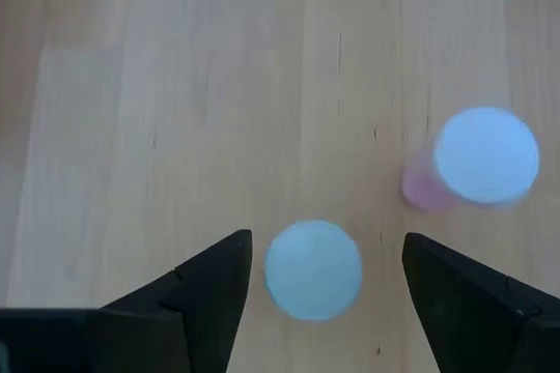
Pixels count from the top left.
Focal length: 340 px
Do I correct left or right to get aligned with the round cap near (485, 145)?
Right
